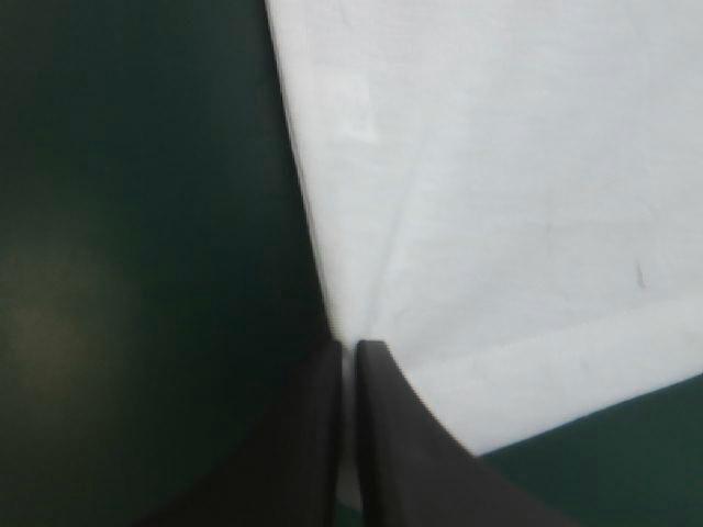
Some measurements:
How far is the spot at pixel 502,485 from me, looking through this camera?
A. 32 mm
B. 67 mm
B

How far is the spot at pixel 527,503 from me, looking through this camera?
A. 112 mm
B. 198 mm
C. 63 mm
C

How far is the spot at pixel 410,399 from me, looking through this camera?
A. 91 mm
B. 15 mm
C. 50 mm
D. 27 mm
A

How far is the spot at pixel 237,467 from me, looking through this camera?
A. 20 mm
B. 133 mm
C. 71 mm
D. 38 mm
C

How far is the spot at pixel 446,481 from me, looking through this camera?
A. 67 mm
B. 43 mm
A

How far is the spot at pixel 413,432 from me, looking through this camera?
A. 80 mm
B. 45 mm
A

